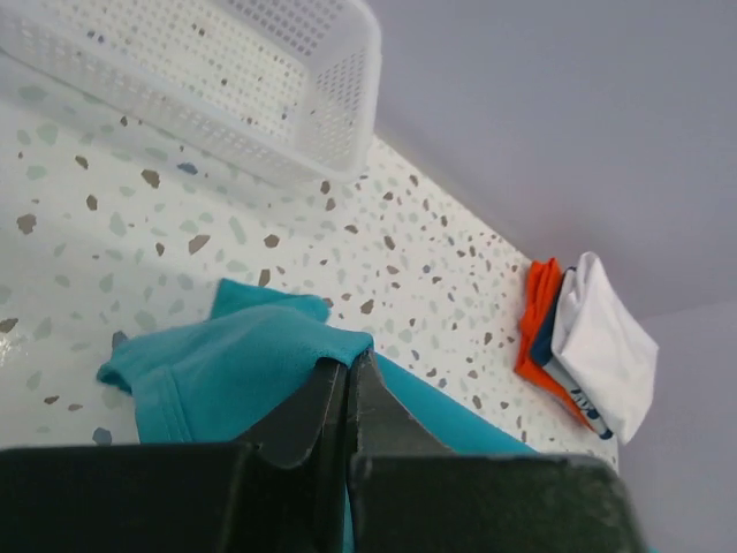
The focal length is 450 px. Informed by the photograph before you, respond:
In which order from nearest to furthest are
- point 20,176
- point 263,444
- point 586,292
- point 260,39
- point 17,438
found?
point 263,444 → point 17,438 → point 20,176 → point 260,39 → point 586,292

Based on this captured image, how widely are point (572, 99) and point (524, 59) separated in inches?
3.39

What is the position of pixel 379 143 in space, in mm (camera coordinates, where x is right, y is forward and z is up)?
(5, 642, 196)

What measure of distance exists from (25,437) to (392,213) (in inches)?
17.84

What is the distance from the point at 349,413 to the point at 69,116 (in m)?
0.43

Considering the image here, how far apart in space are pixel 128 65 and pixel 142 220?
132 mm

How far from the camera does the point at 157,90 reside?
0.34 m

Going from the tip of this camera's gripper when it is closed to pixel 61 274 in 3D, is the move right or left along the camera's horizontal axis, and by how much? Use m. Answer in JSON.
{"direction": "left", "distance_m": 0.242}

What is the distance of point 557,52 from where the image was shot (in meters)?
0.52

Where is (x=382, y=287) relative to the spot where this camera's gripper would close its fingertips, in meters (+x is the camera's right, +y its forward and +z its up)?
(0.017, 0.421, 0.015)

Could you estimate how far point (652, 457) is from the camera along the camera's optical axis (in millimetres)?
824

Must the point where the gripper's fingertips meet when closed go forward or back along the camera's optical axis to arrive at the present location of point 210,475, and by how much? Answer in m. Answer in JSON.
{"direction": "back", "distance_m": 0.116}

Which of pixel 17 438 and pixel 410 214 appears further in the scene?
pixel 410 214

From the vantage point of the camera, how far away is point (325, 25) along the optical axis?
0.54 m

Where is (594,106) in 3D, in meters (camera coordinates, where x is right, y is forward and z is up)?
(0.279, 0.568, 0.222)

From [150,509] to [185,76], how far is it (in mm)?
531

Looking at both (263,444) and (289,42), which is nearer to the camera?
(263,444)

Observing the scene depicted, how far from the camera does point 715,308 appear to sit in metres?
0.87

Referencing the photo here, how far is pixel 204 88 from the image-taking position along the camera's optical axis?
481 millimetres

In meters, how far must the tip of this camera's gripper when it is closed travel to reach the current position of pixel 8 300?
0.32

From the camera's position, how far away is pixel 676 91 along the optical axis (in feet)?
1.74

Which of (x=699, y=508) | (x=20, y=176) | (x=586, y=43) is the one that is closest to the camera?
(x=20, y=176)

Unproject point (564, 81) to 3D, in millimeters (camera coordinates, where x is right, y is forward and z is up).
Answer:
(233, 549, 245)

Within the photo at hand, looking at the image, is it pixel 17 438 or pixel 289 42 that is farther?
pixel 289 42

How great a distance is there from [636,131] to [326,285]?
0.45 m

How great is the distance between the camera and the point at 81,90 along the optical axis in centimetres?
39.6

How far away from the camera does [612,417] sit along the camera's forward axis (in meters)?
0.69
